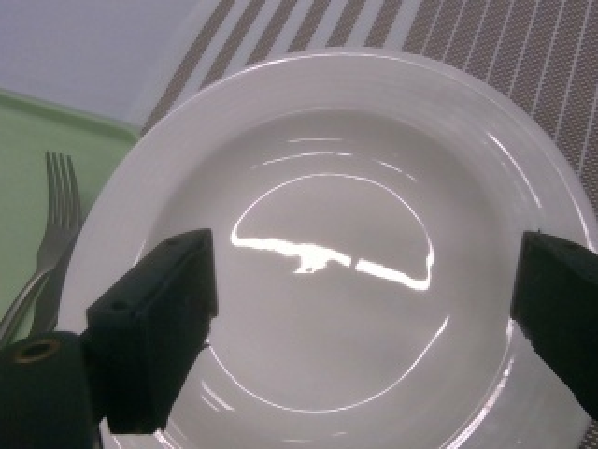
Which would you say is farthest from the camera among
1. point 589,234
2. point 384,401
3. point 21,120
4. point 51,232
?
point 21,120

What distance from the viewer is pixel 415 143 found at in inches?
7.08

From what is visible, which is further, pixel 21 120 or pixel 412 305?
pixel 21 120

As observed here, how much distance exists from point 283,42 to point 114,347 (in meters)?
0.227

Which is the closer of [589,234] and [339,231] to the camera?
[589,234]

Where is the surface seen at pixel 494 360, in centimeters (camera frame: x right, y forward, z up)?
(7.0, 14.0, -4.8)

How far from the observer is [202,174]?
0.200m

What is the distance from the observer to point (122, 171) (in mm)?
197

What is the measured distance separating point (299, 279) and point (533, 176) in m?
0.104

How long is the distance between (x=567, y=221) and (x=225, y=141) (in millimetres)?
151

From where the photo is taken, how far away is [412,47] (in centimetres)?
22.1

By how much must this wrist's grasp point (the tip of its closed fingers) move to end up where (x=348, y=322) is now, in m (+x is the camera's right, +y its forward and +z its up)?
(0.005, 0.060, -0.035)

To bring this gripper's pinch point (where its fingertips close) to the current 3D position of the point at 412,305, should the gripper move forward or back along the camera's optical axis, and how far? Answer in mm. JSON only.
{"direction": "forward", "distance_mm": 54}

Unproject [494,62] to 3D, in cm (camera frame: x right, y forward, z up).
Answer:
(10.1, 20.3, 8.4)

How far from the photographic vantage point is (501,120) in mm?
155

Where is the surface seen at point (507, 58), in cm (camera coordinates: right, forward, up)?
(10.7, 20.1, 8.5)

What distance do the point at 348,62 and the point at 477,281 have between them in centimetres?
11.5

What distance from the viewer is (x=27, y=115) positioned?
0.932 ft

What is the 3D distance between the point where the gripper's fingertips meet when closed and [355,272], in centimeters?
6.9

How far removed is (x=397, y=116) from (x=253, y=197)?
0.079m

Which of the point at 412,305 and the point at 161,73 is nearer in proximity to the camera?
the point at 412,305

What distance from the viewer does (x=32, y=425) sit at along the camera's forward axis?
0.050 meters

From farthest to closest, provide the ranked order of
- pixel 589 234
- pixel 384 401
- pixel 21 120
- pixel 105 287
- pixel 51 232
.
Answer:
pixel 21 120, pixel 51 232, pixel 105 287, pixel 384 401, pixel 589 234

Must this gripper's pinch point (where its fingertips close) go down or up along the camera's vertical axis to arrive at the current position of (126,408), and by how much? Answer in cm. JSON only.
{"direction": "down", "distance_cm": 2.4}

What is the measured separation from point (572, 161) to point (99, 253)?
21.4 cm

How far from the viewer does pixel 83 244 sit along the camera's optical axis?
18.6cm

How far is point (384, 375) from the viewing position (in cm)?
16.0
